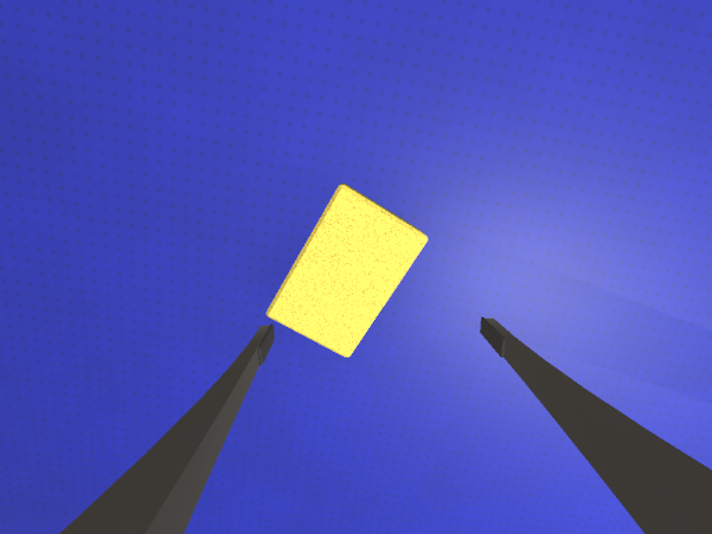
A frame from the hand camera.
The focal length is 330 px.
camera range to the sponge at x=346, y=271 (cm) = 18.4
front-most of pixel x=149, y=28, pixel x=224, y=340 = pixel x=149, y=28
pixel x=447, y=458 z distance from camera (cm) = 25.7
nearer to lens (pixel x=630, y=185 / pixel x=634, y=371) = pixel x=630, y=185
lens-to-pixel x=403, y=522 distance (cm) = 27.4
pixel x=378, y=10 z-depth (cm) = 17.6
